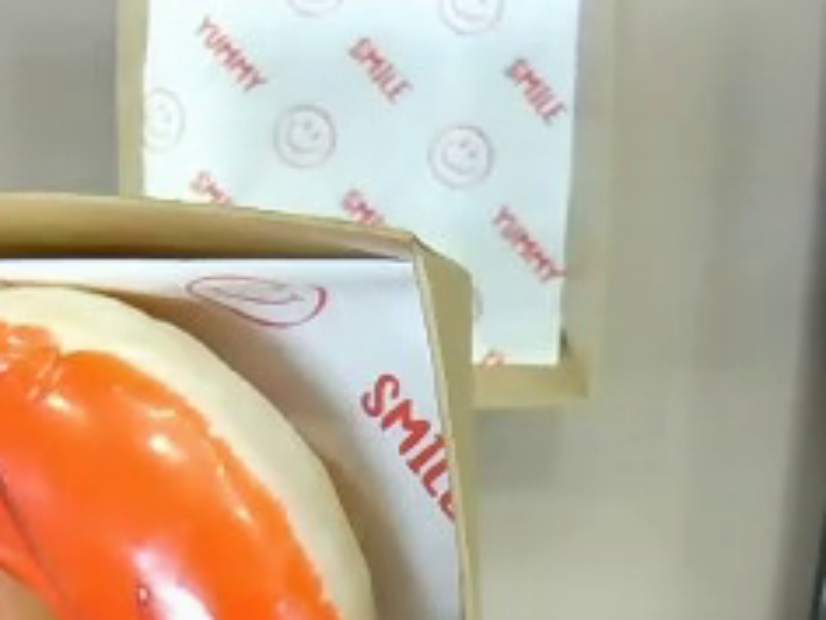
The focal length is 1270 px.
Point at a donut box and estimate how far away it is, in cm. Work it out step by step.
Pixel: (365, 47)
Edges: (122, 123), (608, 139)
Apparent size = √((608 - 122)² + (139 - 123)²) = 486 px
Physical size ≈ 14.3 cm
Distance = focal length × physical size / apparent size = 1270 × 14.3 / 486 = 37.4 cm
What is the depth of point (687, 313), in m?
0.367
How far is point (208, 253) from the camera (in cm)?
15.1
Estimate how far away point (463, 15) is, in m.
0.343
